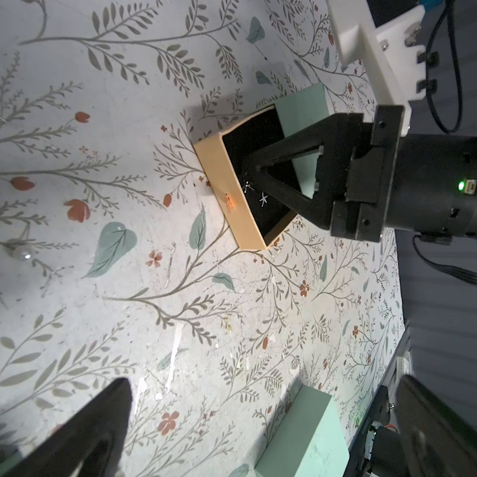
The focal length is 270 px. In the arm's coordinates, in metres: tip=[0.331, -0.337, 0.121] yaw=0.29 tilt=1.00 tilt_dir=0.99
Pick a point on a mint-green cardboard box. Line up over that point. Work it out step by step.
Mint-green cardboard box: pixel (305, 451)
Spot straight below the gripper: (132, 340)
Error right in the picture ≈ 0.144 m
Error up in the picture ≈ -0.112 m
Picture right, in the arm's axes = (cos(yaw), sin(yaw)) = (cos(0.29), sin(0.29)) = (0.958, 0.286)
Picture up, in the arm's axes = (-sin(yaw), cos(yaw)) = (-0.286, 0.958)
Move = error right × picture right + error up × picture up = 0.144 × (0.958, 0.286) + (-0.112) × (-0.286, 0.958) = (0.170, -0.066) m
Target = tip + move = (0.331, -0.337) + (0.170, -0.066) = (0.501, -0.403) m
Length of the move = √(0.170² + (-0.066)²) = 0.182 m
Lined up before moving (within 0.02 m)? 0.182 ≥ 0.02, so no
